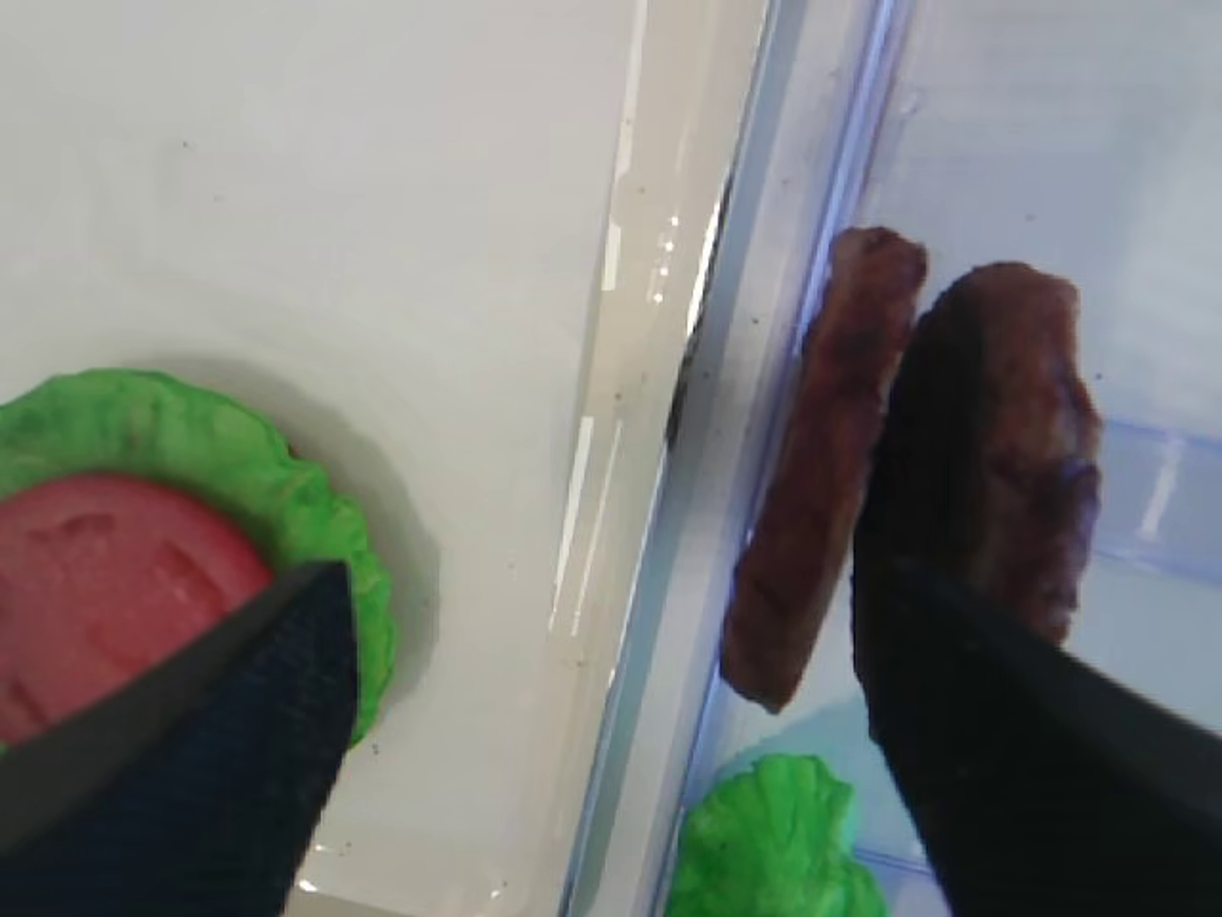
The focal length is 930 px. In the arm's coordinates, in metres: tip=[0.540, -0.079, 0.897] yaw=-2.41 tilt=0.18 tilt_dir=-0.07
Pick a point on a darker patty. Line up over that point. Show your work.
Darker patty: pixel (1024, 442)
Going straight down, the gripper lands at: (668, 422)
Gap right in the picture ≈ 0.055 m
Gap up in the picture ≈ 0.021 m, after correcting for the viewing angle (in raw pixels, the point is below the landing spot)
Picture right, in the arm's axes = (cos(yaw), sin(yaw)) = (cos(-2.41), sin(-2.41)) = (-0.744, -0.668)
Picture up, in the arm's axes = (-sin(yaw), cos(yaw)) = (0.668, -0.744)
Move = gap right × picture right + gap up × picture up = 0.055 × (-0.744, -0.668) + 0.021 × (0.668, -0.744) = (-0.027, -0.052) m
Goal = tip + move = (0.540, -0.079) + (-0.027, -0.052) = (0.513, -0.131) m
Distance to move = √((-0.027)² + (-0.052)²) = 0.059 m
Already lined up (within 0.02 m)? 0.059 ≥ 0.02, so no
